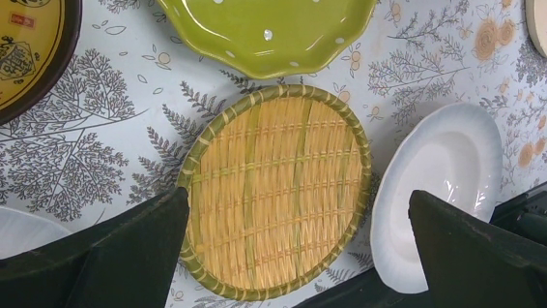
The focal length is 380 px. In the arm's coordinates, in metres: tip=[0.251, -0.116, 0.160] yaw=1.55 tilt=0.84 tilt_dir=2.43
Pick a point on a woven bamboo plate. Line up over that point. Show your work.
Woven bamboo plate: at (275, 175)
Going straight down, the gripper lands at: (180, 131)
Offset right in the picture ≈ 0.071 m
Offset up in the picture ≈ -0.044 m
Picture right, in the arm's axes = (cos(yaw), sin(yaw)) = (cos(1.55), sin(1.55)) = (0.021, 1.000)
Picture up, in the arm's axes = (-sin(yaw), cos(yaw)) = (-1.000, 0.021)
Move = offset right × picture right + offset up × picture up = 0.071 × (0.021, 1.000) + (-0.044) × (-1.000, 0.021) = (0.045, 0.070) m
Target = tip + move = (0.251, -0.116) + (0.045, 0.070) = (0.296, -0.046) m
Length of the move = √(0.045² + 0.070²) = 0.083 m
Lined up already (within 0.02 m)? 0.083 ≥ 0.02, so no
